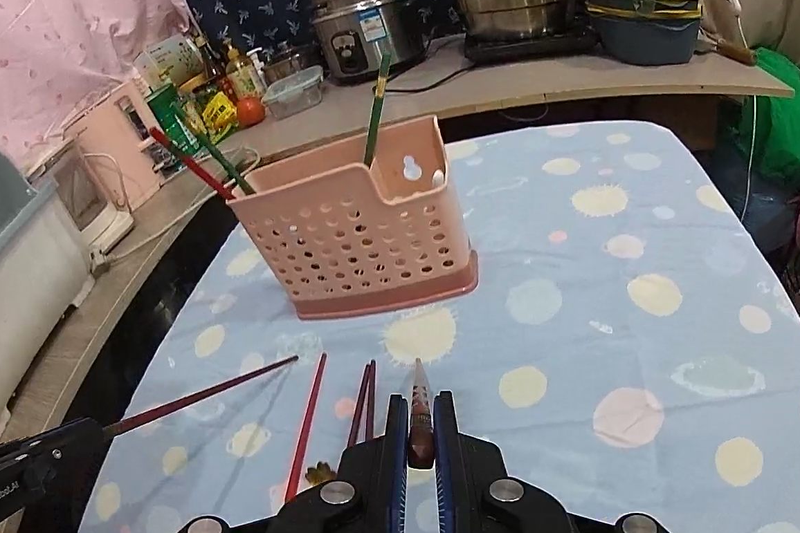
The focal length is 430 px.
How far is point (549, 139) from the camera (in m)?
0.550
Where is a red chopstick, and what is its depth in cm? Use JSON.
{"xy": [159, 136], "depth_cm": 26.6}
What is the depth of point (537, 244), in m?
0.399
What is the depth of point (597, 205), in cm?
41.5
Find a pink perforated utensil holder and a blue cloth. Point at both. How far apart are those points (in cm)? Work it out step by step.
Pink perforated utensil holder: at (351, 239), depth ~ 34.6 cm
Blue cloth: at (628, 348), depth ~ 29.0 cm
Difference across the image ~ 22.7 cm
Depth difference = 34.6 - 29.0 = 5.6 cm
Distance = sqrt(difference across the image**2 + depth difference**2) = sqrt(22.7**2 + 5.6**2) = 23.4 cm
